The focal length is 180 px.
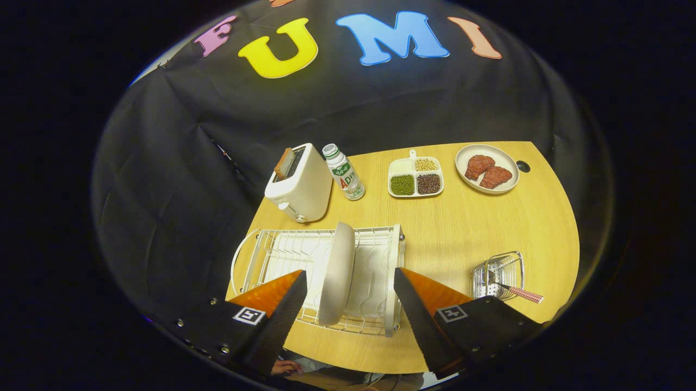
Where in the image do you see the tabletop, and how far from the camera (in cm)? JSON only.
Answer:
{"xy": [462, 228], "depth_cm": 35.6}

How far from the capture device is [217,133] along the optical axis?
2.034 feet

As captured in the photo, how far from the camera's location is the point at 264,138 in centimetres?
68.9

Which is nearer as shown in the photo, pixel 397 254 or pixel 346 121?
pixel 397 254

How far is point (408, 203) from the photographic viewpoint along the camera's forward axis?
45.7 cm

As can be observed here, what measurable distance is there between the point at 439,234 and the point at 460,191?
0.515 ft

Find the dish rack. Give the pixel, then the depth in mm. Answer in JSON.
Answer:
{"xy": [381, 260], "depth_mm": 360}

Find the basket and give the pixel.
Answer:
(497, 274)

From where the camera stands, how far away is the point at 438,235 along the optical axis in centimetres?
36.9

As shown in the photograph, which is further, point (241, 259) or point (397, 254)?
point (241, 259)

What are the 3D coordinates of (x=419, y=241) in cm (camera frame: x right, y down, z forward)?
(15.1, 10.2, 37.9)

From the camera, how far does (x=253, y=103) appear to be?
526 millimetres

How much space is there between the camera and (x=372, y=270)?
0.357 meters

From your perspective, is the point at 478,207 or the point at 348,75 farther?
the point at 348,75

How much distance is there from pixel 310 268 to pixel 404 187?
353 millimetres

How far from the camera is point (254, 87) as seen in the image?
46.0 cm

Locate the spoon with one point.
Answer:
[520,292]

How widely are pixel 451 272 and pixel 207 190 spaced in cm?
100.8

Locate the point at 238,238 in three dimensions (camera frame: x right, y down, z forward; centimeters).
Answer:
(-61.8, 22.3, 80.0)

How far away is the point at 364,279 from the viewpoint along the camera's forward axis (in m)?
0.349

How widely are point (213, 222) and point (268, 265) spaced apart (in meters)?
0.489

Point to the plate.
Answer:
[337, 274]
